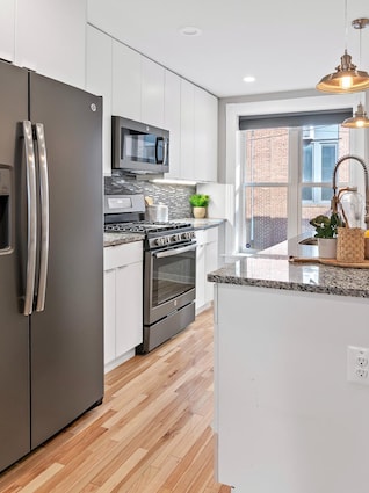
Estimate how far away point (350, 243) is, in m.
1.685
